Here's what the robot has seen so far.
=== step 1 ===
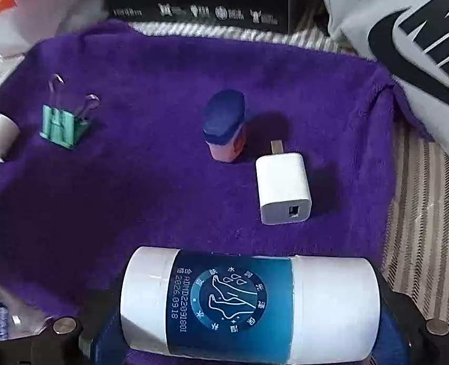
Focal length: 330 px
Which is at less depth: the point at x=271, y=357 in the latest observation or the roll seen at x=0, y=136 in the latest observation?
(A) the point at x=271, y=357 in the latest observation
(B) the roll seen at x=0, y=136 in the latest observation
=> (A)
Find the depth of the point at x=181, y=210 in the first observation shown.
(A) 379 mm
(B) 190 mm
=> (B)
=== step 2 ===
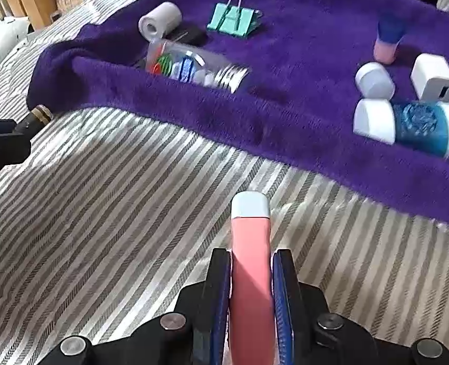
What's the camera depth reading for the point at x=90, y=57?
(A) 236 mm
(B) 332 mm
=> (A)
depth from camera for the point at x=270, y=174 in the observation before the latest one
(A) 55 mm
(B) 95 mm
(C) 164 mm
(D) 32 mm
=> (C)
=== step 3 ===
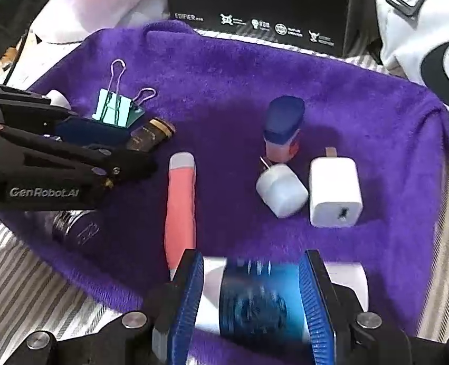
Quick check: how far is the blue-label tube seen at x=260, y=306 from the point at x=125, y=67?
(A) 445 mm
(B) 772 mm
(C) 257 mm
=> (C)
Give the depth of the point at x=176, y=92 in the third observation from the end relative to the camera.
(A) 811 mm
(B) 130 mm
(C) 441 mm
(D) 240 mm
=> (D)
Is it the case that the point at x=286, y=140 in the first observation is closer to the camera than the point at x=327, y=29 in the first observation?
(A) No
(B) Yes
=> (B)
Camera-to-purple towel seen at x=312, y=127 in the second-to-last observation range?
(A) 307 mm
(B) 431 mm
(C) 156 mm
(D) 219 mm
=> (C)
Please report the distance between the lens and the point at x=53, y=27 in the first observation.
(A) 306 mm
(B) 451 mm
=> (A)
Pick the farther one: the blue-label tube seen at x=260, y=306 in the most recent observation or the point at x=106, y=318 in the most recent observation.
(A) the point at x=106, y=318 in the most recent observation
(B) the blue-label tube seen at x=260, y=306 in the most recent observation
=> (A)
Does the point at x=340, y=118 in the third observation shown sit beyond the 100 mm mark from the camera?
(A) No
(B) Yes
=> (B)
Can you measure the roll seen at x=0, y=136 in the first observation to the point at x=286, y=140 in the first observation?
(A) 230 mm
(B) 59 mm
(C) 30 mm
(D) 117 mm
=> (A)
